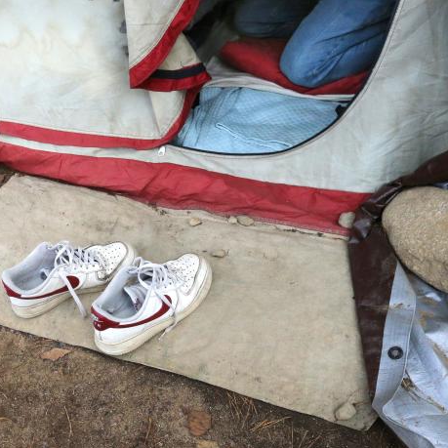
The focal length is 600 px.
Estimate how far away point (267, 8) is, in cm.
149.4
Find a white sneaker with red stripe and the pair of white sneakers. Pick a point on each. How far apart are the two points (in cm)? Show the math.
White sneaker with red stripe: at (61, 275), depth ≈ 121.8 cm
Pair of white sneakers: at (117, 284), depth ≈ 119.6 cm
Offset across the image ≈ 11.6 cm
Depth offset = 121.8 − 119.6 = 2.2 cm
Total distance = √(offset across the image² + depth offset²) = √(11.6² + 2.2²) = 11.8 cm
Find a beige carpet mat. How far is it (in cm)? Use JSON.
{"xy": [228, 333], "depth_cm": 121.1}
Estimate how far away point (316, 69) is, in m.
1.329
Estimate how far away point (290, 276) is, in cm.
128.5
